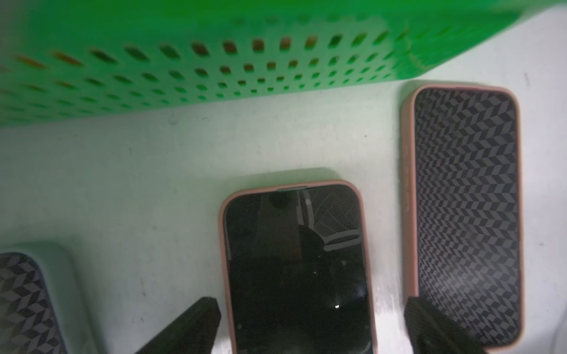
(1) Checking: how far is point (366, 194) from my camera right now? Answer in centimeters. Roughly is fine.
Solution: Looks like 12cm.
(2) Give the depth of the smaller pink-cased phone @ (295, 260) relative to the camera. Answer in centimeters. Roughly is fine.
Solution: About 10cm from the camera.
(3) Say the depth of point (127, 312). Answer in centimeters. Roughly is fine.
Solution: The depth is 10cm.
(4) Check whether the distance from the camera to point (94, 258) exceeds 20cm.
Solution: nope
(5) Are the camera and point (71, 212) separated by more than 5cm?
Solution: yep
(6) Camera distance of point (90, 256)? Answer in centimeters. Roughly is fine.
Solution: 10cm from the camera.
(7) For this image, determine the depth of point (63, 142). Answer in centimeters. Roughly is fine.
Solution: Looks like 10cm.
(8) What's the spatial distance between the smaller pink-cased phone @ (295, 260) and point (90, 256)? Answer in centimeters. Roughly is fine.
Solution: Around 10cm.
